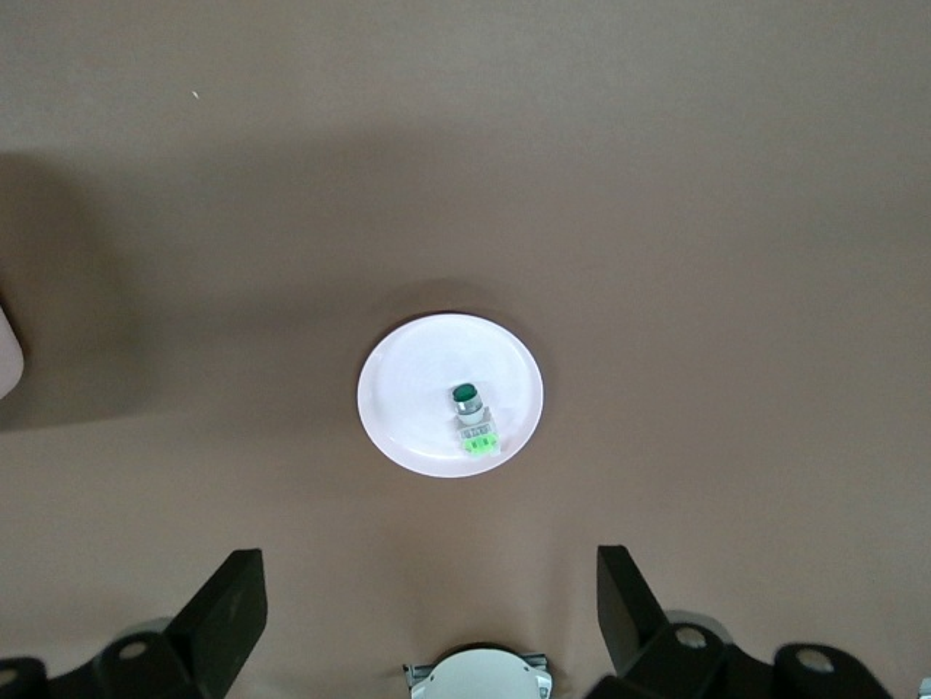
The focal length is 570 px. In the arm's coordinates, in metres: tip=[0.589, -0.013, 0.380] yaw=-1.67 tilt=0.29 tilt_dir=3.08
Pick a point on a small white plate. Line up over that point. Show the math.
Small white plate: pixel (438, 353)
Spot straight below the gripper: (447, 249)
Offset right in the picture ≈ -0.011 m
Offset up in the picture ≈ -0.101 m
Picture right, in the arm's axes = (cos(yaw), sin(yaw)) = (cos(-1.67), sin(-1.67)) = (-0.099, -0.995)
Picture up, in the arm's axes = (-sin(yaw), cos(yaw)) = (0.995, -0.099)
Move = offset right · picture right + offset up · picture up = -0.011 · (-0.099, -0.995) + (-0.101) · (0.995, -0.099) = (-0.099, 0.021) m
Target = tip + move = (0.589, -0.013) + (-0.099, 0.021) = (0.490, 0.008) m
Distance to move = √((-0.099)² + 0.021²) = 0.101 m
Lined up before moving (within 0.02 m)? 0.101 ≥ 0.02, so no
